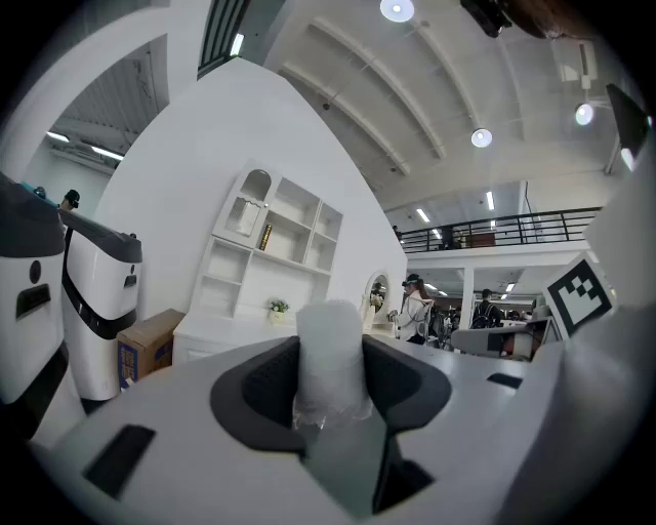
| farther from camera (the roll @ (331, 349) vs pixel (371, 232)) | pixel (371, 232) |
| camera range to pixel (467, 196) | 4.16 metres |
| shallower of pixel (428, 265) and pixel (289, 223) | pixel (289, 223) |
| pixel (327, 245) distance from viewpoint | 1.54 metres |
| depth reading for pixel (378, 252) | 2.23 metres |
| pixel (330, 238) camera range | 1.38 metres |
| range the roll @ (331, 349) to pixel (371, 232) | 2.20 metres |
